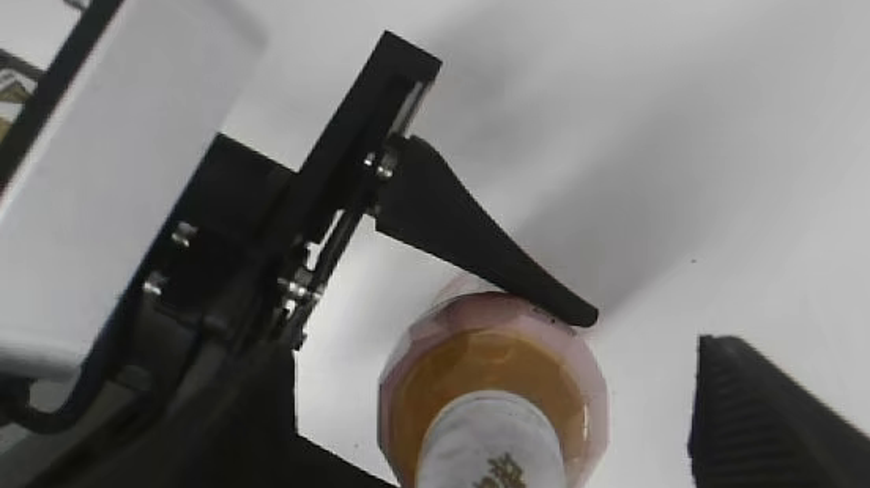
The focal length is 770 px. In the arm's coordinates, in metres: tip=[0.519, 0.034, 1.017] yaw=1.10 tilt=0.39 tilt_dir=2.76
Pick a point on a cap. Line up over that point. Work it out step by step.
Cap: pixel (487, 482)
Where the gripper would land: (506, 324)
Error right in the picture ~ -0.003 m
Error up in the picture ~ -0.023 m
Picture right, in the arm's axes = (cos(yaw), sin(yaw)) = (cos(1.10), sin(1.10)) = (0.454, 0.891)
Picture up, in the arm's axes = (-sin(yaw), cos(yaw)) = (-0.891, 0.454)
Move = error right * picture right + error up * picture up = -0.003 * (0.454, 0.891) + (-0.023) * (-0.891, 0.454) = (0.019, -0.013) m
Target = tip + move = (0.519, 0.034) + (0.019, -0.013) = (0.538, 0.021) m
Distance to move = sqrt(0.019**2 + (-0.013)**2) = 0.023 m
Already lined up (within 0.02 m)? 0.023 >= 0.02, so no
